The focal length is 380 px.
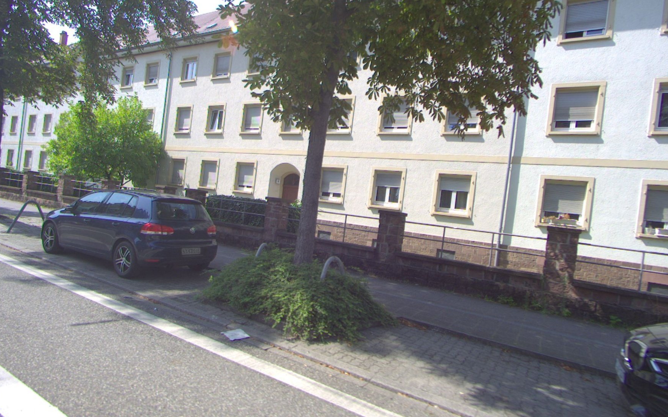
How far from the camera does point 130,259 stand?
6.42 meters

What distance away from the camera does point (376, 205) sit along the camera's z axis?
631 inches

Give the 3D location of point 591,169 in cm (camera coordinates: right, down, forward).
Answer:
(831, -122, 1219)

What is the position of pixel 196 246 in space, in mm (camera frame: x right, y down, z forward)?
(-2522, 674, 6850)

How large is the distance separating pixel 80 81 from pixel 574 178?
1732 centimetres

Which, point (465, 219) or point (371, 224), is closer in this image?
point (465, 219)

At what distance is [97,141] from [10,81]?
9887mm

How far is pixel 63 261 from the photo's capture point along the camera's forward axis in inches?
282

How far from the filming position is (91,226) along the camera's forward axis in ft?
22.4

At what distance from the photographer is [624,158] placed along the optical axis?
464 inches

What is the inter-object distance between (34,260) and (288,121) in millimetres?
5494

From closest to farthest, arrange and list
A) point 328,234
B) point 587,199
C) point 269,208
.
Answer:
point 269,208
point 587,199
point 328,234

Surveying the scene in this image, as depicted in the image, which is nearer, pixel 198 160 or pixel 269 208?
pixel 269 208

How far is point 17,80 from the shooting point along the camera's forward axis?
10400 millimetres

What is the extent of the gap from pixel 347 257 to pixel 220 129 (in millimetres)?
14160

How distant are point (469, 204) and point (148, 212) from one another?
11142mm

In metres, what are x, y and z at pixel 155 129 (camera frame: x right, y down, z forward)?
(-11.25, -4.81, 23.76)

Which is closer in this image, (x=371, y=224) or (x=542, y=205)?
(x=542, y=205)

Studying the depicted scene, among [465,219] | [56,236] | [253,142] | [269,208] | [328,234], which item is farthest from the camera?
[253,142]

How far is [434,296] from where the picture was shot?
24.5ft

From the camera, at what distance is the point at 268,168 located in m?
18.9

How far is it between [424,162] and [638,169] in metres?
6.68

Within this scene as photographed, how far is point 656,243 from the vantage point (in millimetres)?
11234
